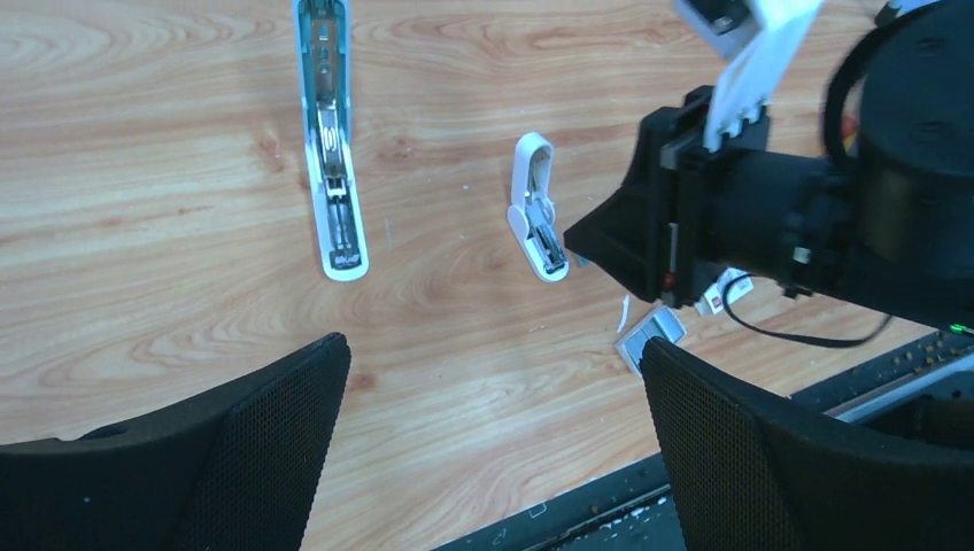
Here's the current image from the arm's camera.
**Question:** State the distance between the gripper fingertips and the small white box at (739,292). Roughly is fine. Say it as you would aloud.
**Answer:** thirty-five centimetres

